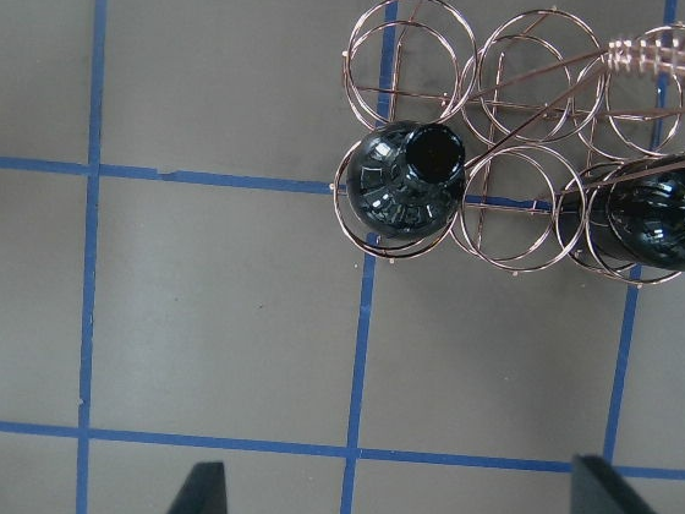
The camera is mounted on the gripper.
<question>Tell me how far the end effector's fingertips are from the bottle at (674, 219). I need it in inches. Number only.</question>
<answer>10.1</answer>
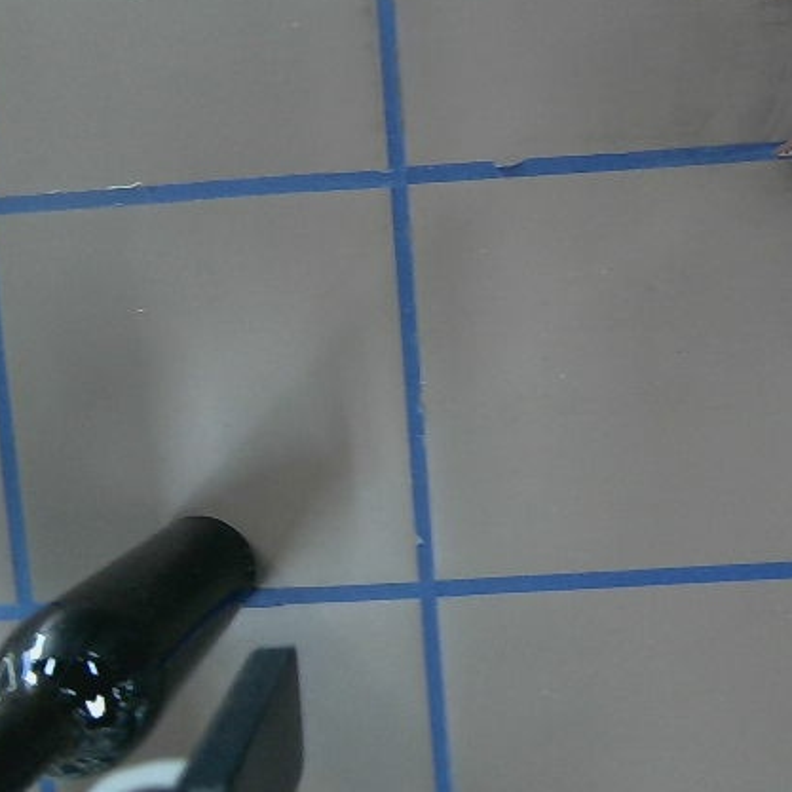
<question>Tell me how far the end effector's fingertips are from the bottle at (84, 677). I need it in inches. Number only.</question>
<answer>10.4</answer>
